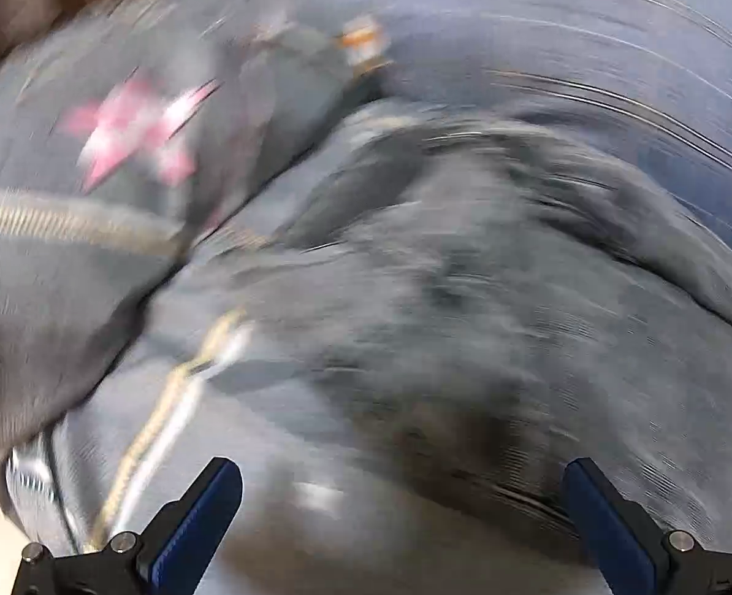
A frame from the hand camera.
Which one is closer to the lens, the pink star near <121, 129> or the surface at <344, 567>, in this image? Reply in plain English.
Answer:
Of the pink star near <121, 129> and the surface at <344, 567>, the shallower in depth is the surface at <344, 567>.
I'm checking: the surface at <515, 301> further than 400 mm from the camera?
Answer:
No
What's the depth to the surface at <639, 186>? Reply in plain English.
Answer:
The camera sees the surface at <639, 186> at a depth of 217 mm.
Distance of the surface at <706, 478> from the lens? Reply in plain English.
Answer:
The surface at <706, 478> sits 114 mm from the camera.
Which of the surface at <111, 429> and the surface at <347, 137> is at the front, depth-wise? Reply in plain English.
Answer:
In the depth comparison of the surface at <111, 429> and the surface at <347, 137>, the closer one is the surface at <111, 429>.
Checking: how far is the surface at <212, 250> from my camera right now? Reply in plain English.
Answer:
The distance between the lens and the surface at <212, 250> is 209 mm.
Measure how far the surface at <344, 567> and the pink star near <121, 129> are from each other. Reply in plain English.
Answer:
The real-world distance between the surface at <344, 567> and the pink star near <121, 129> is approximately 246 mm.
